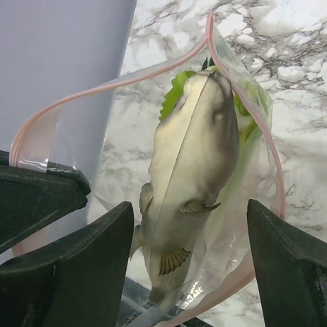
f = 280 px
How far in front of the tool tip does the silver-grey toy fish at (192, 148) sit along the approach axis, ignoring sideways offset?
16 mm
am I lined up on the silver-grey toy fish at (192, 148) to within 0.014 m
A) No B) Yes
A) No
